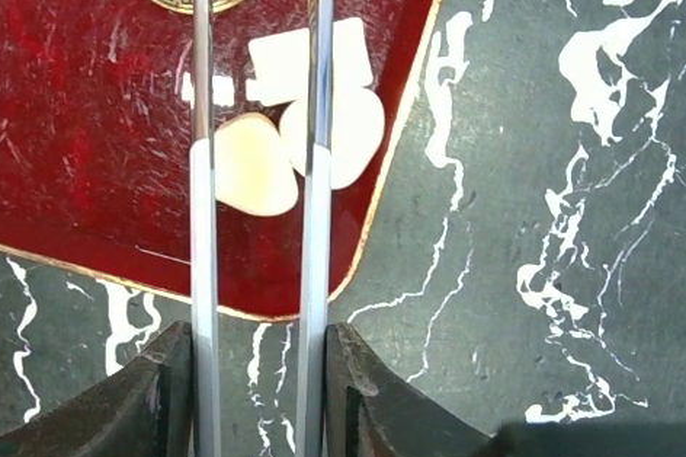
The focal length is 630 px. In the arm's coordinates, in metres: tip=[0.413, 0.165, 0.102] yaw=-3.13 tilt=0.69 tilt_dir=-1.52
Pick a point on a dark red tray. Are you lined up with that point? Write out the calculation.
Dark red tray: pixel (26, 133)
Going straight down, the gripper lands at: (273, 272)
Gap right in the image ≈ -0.086 m
Gap up in the image ≈ 0.050 m
Image right, in the arm's axes = (cos(yaw), sin(yaw)) = (cos(-3.13), sin(-3.13)) = (-1.000, -0.012)
Image up, in the arm's axes = (-sin(yaw), cos(yaw)) = (0.012, -1.000)
Move = gap right * image right + gap up * image up = -0.086 * (-1.000, -0.012) + 0.050 * (0.012, -1.000) = (0.087, -0.049) m
Target = tip + move = (0.413, 0.165) + (0.087, -0.049) = (0.500, 0.116) m
Distance to move = sqrt(0.087^2 + (-0.049)^2) = 0.100 m
Lined up (within 0.02 m)? 0.100 >= 0.02, so no
